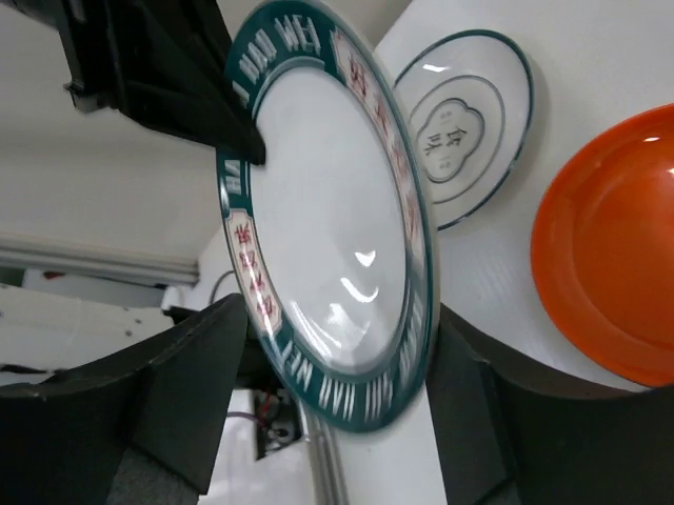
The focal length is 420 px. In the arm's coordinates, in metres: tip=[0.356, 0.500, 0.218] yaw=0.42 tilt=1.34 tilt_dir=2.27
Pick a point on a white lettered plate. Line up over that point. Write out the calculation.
White lettered plate: pixel (331, 226)
Where the gripper would land: (372, 309)
Error right in the image ≈ -0.015 m
Error up in the image ≈ 0.037 m
Image right, in the arm's axes = (cos(yaw), sin(yaw)) = (cos(0.42), sin(0.42)) = (0.913, 0.408)
Image up, in the arm's axes = (-sin(yaw), cos(yaw)) = (-0.408, 0.913)
Move = error right · image right + error up · image up = -0.015 · (0.913, 0.408) + 0.037 · (-0.408, 0.913) = (-0.029, 0.028) m
Goal = tip + move = (0.356, 0.500) + (-0.029, 0.028) = (0.327, 0.528) m
Distance to move = √((-0.029)² + 0.028²) = 0.040 m
Lined up before moving (within 0.02 m)? 0.040 ≥ 0.02, so no
